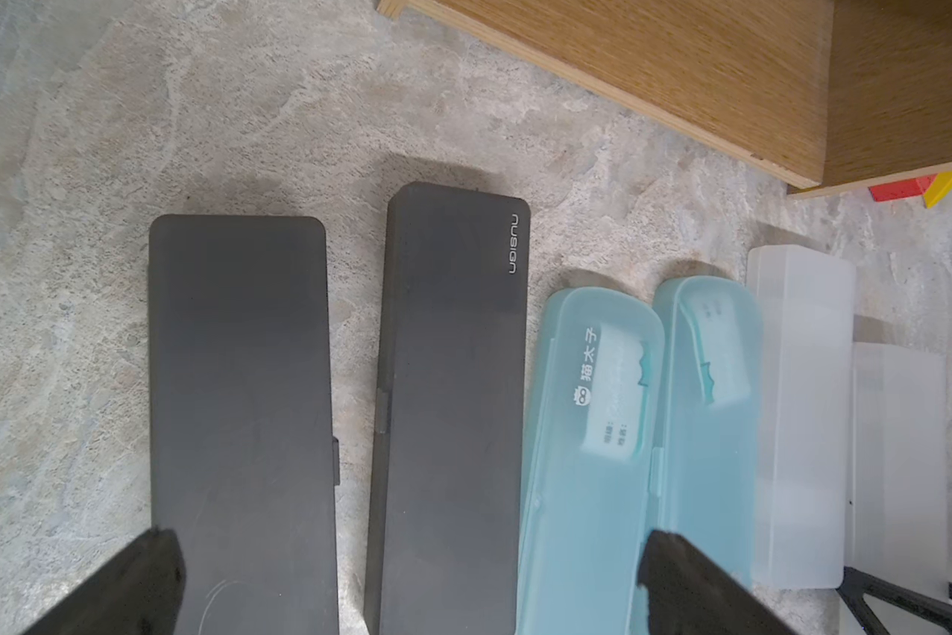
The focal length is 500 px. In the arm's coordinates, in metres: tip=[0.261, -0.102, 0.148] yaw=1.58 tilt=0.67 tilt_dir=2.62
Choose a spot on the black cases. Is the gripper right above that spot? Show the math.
Black cases: pixel (244, 418)
Spot straight below the gripper: (309, 425)
Offset right in the image ~ -0.025 m
Offset up in the image ~ 0.004 m
Image right, in the arm's axes = (cos(yaw), sin(yaw)) = (cos(1.58), sin(1.58)) = (-0.009, 1.000)
Image up, in the arm's axes = (-sin(yaw), cos(yaw)) = (-1.000, -0.009)
Move = offset right * image right + offset up * image up = -0.025 * (-0.009, 1.000) + 0.004 * (-1.000, -0.009) = (-0.004, -0.025) m
New position = tip + move = (0.261, -0.102) + (-0.004, -0.025) = (0.257, -0.127) m
Length of the move = sqrt((-0.004)**2 + (-0.025)**2) = 0.025 m
Lined up (within 0.02 m)? 0.025 >= 0.02, so no
